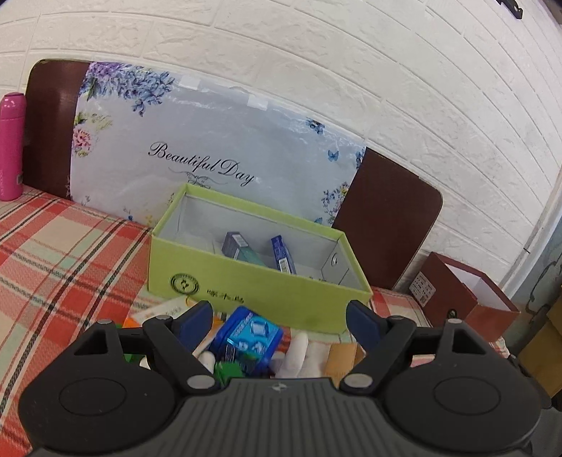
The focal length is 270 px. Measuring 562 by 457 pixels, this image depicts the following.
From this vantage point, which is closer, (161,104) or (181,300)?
(181,300)

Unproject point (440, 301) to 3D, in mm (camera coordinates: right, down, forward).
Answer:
(327, 145, 459)

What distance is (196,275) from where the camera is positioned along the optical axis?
0.938 feet

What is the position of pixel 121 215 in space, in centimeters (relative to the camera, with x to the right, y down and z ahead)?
(-28.2, -2.6, 41.3)

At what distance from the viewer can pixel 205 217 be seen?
16.49 inches

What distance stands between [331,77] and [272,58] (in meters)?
0.10

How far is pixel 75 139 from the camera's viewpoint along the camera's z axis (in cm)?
33.3

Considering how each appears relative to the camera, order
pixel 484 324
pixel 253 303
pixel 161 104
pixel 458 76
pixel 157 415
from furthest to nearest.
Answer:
1. pixel 484 324
2. pixel 458 76
3. pixel 161 104
4. pixel 253 303
5. pixel 157 415

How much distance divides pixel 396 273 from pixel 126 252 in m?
0.51

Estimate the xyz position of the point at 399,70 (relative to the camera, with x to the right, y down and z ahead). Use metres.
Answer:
(0.201, -0.271, 0.363)

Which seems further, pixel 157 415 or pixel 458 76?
pixel 458 76

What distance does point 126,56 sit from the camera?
30.9 cm

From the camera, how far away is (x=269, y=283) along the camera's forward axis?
0.974ft

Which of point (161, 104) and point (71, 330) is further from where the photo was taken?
point (161, 104)

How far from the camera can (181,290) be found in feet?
0.97

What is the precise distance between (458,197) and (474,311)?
0.815 feet

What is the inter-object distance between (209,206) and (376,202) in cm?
28.4

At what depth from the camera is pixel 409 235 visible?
1.600ft

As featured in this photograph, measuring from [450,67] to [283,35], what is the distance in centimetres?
31.5

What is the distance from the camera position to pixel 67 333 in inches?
7.71

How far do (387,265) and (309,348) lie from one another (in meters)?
0.31

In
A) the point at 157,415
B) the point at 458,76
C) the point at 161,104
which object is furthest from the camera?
the point at 458,76

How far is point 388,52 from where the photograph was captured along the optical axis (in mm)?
348
